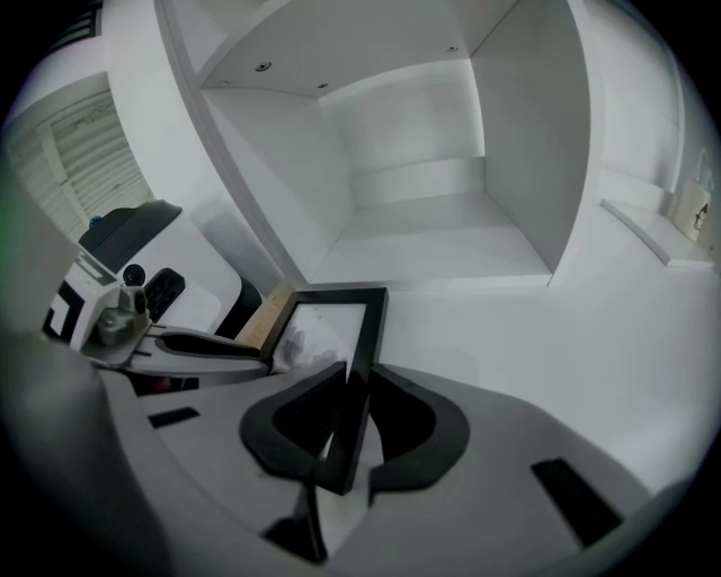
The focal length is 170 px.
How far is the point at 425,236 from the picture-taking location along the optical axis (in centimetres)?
19.9

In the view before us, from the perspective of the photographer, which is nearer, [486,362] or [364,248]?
[486,362]

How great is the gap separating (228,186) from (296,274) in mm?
117

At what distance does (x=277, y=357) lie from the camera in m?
0.140

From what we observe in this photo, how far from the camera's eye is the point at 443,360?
4.38 inches

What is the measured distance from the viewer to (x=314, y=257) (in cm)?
21.3

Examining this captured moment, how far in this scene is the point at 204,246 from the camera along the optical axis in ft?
1.273

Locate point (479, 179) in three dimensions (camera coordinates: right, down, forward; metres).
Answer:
(0.208, -0.184, 0.236)

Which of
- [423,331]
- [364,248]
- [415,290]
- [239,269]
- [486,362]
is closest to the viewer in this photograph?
[486,362]

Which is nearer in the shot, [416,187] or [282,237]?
[282,237]

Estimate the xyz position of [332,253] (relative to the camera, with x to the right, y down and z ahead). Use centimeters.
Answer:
(-4.0, -4.5, 23.7)

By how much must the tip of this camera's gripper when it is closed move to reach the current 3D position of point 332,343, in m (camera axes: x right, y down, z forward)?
(-0.017, -0.003, 0.034)

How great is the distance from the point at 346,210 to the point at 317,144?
0.400ft

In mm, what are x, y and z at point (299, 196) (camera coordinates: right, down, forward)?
(-74, -105, 184)

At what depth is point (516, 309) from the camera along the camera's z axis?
114mm

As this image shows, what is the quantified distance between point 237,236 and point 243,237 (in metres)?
0.042

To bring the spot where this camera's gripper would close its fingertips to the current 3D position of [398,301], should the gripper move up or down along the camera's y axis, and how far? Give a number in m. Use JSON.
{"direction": "up", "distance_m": 0.037}

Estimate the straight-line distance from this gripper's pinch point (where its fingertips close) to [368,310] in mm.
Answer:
50

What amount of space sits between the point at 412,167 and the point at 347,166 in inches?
5.10

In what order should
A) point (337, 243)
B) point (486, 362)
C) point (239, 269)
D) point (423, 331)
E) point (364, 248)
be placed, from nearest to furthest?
point (486, 362) → point (423, 331) → point (364, 248) → point (337, 243) → point (239, 269)

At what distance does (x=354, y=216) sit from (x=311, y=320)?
0.762 feet

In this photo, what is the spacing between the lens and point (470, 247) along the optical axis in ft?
0.526

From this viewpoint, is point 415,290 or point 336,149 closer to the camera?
point 415,290

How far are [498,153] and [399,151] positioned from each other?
172 mm

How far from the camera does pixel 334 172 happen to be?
0.847 feet

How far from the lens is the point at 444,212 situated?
23.0cm

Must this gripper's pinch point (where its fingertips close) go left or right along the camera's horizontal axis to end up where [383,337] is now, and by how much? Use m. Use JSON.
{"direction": "right", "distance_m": 0.026}
